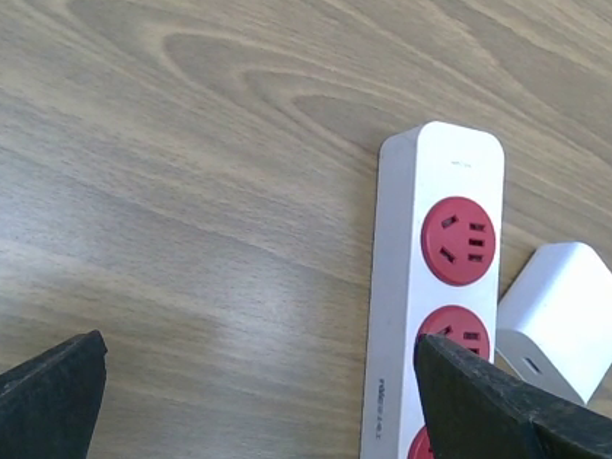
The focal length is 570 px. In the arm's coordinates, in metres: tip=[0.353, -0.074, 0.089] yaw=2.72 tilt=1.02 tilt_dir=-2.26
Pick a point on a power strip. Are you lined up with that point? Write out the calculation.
Power strip: at (442, 172)
Going straight down, the gripper lands at: (192, 340)
Error right in the image ≈ 0.094 m
Error up in the image ≈ 0.066 m
Image right, in the arm's axes = (cos(yaw), sin(yaw)) = (cos(2.72), sin(2.72)) = (-0.912, 0.409)
Image up, in the arm's axes = (-sin(yaw), cos(yaw)) = (-0.409, -0.912)
Move = error right * image right + error up * image up = 0.094 * (-0.912, 0.409) + 0.066 * (-0.409, -0.912) = (-0.113, -0.022) m
Goal = tip + move = (0.353, -0.074) + (-0.113, -0.022) = (0.240, -0.096) m
Length of the move = sqrt((-0.113)^2 + (-0.022)^2) = 0.115 m
Lined up (within 0.02 m)? 0.115 >= 0.02, so no
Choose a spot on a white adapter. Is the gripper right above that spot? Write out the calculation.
White adapter: at (567, 315)
Going straight down, the gripper lands at: (192, 340)
Error right in the image ≈ 0.163 m
Error up in the image ≈ 0.008 m
Image right, in the arm's axes = (cos(yaw), sin(yaw)) = (cos(2.72), sin(2.72)) = (-0.912, 0.409)
Image up, in the arm's axes = (-sin(yaw), cos(yaw)) = (-0.409, -0.912)
Move = error right * image right + error up * image up = 0.163 * (-0.912, 0.409) + 0.008 * (-0.409, -0.912) = (-0.152, 0.059) m
Goal = tip + move = (0.353, -0.074) + (-0.152, 0.059) = (0.201, -0.015) m
Length of the move = sqrt((-0.152)^2 + 0.059^2) = 0.163 m
Lined up (within 0.02 m)? 0.163 >= 0.02, so no
